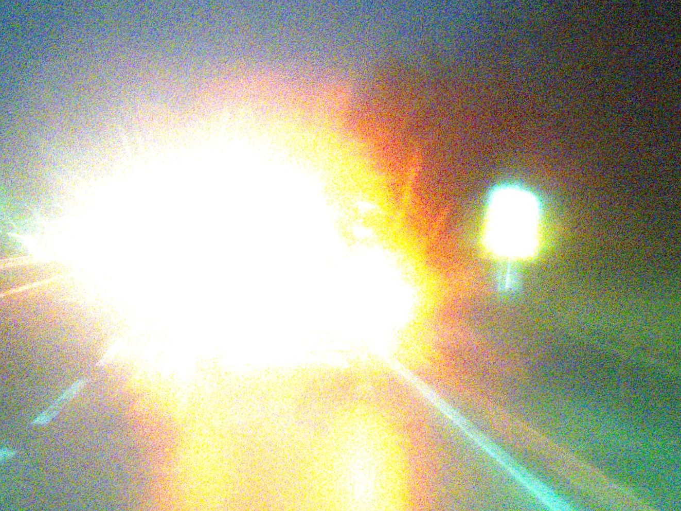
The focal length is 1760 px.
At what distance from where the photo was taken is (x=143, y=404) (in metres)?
15.9

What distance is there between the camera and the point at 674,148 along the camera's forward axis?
3955 cm

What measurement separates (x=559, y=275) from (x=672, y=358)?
61.5 ft

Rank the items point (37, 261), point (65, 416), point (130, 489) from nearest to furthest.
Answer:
point (130, 489)
point (65, 416)
point (37, 261)

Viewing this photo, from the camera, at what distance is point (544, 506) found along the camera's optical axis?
10.1m

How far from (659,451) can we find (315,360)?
5.20 m

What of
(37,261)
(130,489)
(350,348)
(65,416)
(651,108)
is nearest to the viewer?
(130,489)

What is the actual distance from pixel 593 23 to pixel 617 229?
4.65 metres

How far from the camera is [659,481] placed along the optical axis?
33.1ft

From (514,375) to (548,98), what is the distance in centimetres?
629

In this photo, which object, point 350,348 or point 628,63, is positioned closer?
point 350,348

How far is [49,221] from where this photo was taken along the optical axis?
53.9 meters

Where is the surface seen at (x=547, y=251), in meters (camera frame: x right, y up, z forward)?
(4.69, 0.09, 40.09)

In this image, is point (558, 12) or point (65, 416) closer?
point (65, 416)

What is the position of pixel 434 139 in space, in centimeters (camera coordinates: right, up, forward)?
(214, 263, 4019)

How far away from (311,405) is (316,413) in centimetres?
48

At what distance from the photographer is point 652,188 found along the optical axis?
39487mm

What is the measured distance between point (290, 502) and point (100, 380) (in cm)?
812

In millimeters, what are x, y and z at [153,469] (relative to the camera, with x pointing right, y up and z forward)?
(-1196, -1358, 11216)

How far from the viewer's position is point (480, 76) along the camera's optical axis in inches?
1575

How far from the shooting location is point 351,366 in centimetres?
1666

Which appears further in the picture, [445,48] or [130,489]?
[445,48]

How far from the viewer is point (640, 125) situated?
39676 mm
